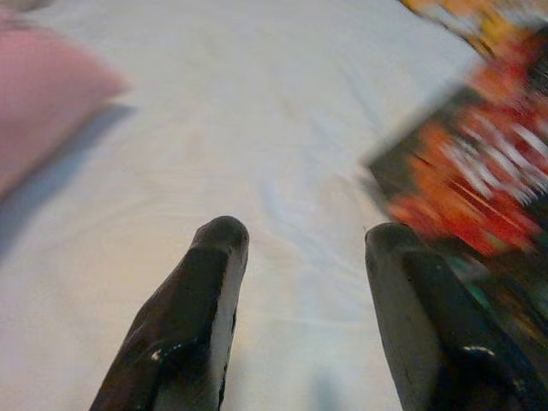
<question>Estimate the camera's range to the spot at (497, 27). Answer in cm. Digits only.</question>
<answer>62.7</answer>
<question>How much distance separates the camera from the spot at (241, 136)? Answer in cm. Digits only.</question>
<answer>33.9</answer>
<question>At what distance from the camera does the spot at (32, 77) appear? Answer in cm. Digits only.</question>
<answer>25.7</answer>
<question>Looking at this photo, would you say the spot at (109, 202) is nearer to the camera than the spot at (336, 350)? (Y/N)</question>
<answer>N</answer>
<question>Tell me the distance from the viewpoint to the spot at (37, 257). Answer in cm. Digits only.</question>
<answer>22.6</answer>
<question>Please report the distance between the lens and the spot at (343, 224). Answer in cm. Digits only.</question>
<answer>25.5</answer>
